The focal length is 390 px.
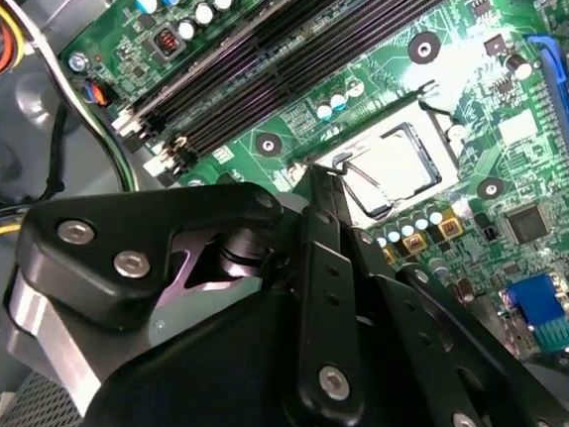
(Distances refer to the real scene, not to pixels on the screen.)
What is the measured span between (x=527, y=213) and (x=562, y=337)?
6.8 cm

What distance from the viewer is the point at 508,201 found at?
187 millimetres

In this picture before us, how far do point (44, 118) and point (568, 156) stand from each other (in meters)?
0.247

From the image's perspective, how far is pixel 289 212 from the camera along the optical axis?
0.124 m

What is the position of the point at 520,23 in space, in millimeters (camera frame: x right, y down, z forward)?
(88, -70, 142)

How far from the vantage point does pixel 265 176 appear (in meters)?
0.190

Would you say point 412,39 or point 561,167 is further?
point 561,167

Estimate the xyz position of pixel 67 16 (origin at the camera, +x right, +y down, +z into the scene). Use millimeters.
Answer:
(-88, -80, 159)

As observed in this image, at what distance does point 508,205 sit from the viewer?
18.8 cm

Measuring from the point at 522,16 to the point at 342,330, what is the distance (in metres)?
0.138

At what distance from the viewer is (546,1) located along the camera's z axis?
0.450 feet

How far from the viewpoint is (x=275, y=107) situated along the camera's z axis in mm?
164

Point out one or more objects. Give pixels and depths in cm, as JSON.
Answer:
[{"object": "cpu", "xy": [397, 168], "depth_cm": 17.6}]

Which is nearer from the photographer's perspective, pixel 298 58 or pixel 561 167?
pixel 298 58

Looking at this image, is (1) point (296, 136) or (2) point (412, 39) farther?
(1) point (296, 136)

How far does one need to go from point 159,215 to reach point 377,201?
122 mm

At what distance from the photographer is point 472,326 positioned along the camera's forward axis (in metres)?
0.103

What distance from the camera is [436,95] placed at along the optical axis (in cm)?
16.1
